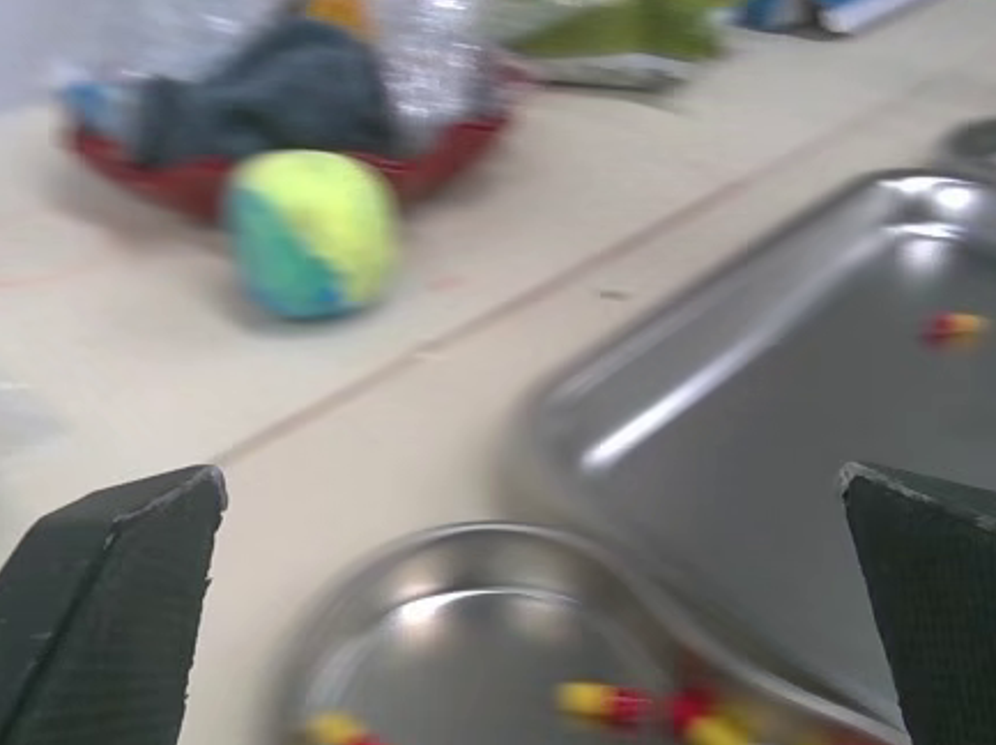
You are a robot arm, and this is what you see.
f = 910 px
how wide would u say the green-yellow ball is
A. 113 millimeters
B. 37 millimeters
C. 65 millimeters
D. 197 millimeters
C.
